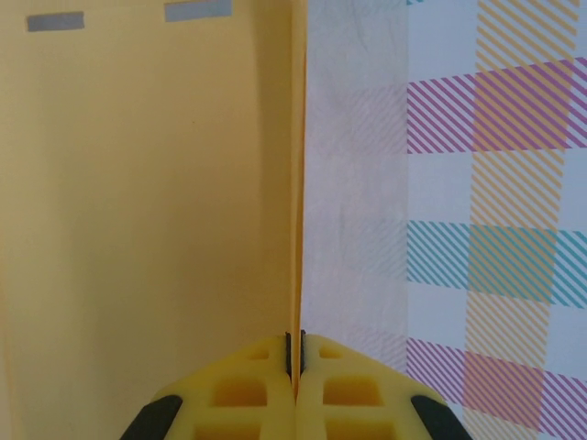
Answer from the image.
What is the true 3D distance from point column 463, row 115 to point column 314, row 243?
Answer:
261 millimeters
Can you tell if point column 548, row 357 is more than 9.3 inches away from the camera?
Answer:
Yep
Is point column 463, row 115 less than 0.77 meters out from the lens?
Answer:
Yep
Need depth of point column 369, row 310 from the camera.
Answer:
399 millimeters
